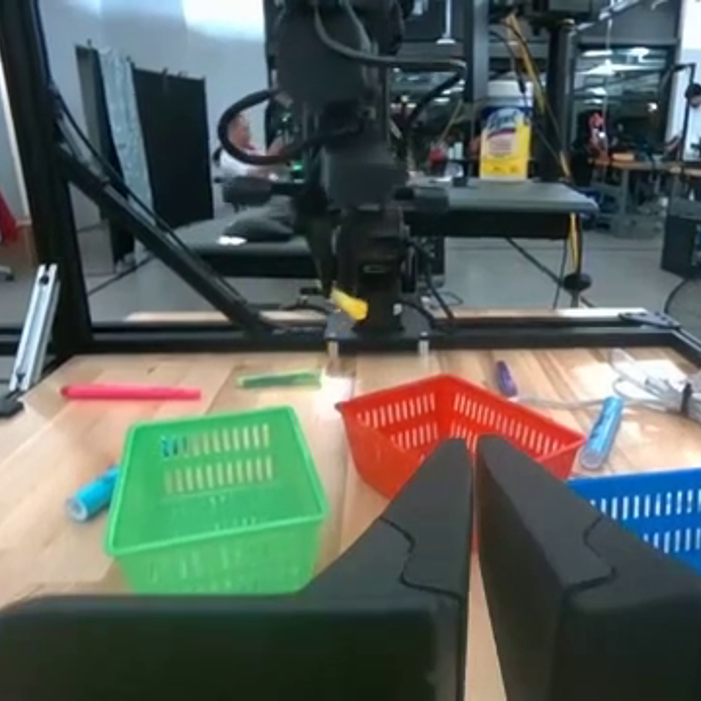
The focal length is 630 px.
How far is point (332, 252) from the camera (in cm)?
53.2
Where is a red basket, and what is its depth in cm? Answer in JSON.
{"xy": [433, 409], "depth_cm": 52.1}
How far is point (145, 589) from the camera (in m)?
0.318
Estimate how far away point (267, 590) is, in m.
0.342
